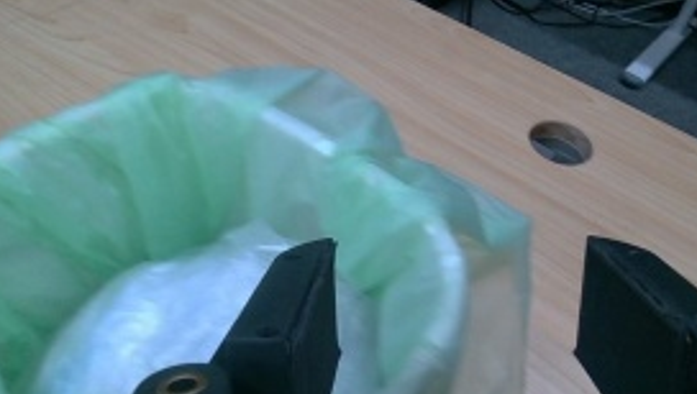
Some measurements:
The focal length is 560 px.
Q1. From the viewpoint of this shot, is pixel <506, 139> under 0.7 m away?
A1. Yes.

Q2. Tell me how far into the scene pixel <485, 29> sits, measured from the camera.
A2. 1.73 m.

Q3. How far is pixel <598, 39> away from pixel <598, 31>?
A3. 0.05 m.

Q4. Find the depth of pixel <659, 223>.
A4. 0.36 m.

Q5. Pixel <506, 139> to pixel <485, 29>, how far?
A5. 1.43 m.

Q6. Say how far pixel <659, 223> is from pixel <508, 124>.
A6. 0.13 m.

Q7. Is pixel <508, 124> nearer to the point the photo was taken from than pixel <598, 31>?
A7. Yes.

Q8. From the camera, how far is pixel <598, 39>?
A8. 1.73 m.

